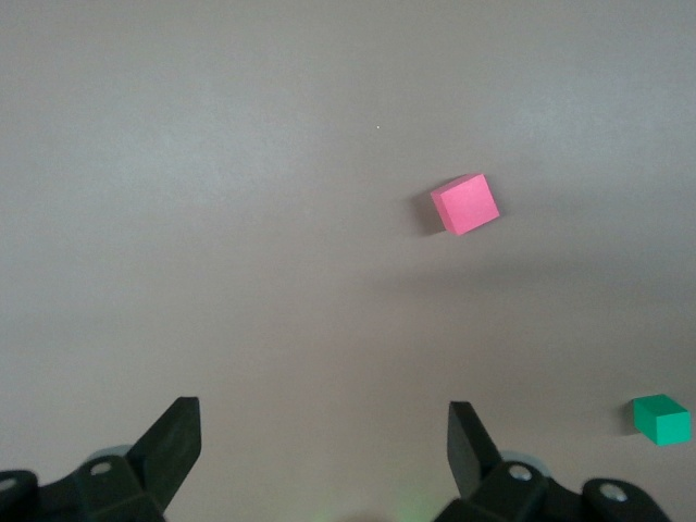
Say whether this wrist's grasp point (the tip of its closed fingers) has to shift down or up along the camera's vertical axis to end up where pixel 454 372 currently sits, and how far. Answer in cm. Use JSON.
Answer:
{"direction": "down", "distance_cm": 10.1}

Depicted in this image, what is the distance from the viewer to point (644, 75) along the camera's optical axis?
0.558 m

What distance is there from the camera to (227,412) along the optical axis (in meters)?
0.652

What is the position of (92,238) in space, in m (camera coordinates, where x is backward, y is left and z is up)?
(-0.592, 0.366, 0.038)

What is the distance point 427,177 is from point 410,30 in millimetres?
189

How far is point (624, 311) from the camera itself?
62.7 cm

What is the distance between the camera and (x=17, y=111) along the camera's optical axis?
55.5cm

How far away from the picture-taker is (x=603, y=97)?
563 millimetres

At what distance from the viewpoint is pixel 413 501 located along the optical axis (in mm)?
691

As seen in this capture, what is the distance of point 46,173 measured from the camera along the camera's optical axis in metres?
0.572

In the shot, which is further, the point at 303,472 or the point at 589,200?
the point at 303,472

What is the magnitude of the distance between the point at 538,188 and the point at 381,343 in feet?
1.034

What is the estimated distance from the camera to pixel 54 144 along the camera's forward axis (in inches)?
22.22

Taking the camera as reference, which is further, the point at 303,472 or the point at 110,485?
the point at 303,472

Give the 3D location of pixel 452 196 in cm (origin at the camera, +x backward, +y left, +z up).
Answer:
(-52.9, -12.7, 8.7)

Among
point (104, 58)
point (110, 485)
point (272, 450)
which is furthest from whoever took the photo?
point (272, 450)

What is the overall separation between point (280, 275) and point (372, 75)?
30.0cm

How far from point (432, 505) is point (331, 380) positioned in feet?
0.921

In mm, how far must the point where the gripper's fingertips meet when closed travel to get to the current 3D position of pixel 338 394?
502

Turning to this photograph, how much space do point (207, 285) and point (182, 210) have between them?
0.366 ft

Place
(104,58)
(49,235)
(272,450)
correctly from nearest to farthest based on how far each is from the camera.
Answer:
(104,58)
(49,235)
(272,450)

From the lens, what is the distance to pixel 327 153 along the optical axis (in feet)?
1.880

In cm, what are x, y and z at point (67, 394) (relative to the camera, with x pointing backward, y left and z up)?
(-64.1, 43.5, -19.7)

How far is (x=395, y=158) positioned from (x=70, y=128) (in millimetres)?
439

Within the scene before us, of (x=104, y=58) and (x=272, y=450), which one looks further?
(x=272, y=450)

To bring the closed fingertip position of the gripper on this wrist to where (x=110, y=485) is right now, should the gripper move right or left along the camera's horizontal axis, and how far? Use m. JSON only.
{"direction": "left", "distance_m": 0.046}

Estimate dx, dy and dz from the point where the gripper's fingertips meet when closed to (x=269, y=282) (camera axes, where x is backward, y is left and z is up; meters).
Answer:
(-0.445, 0.108, 0.038)
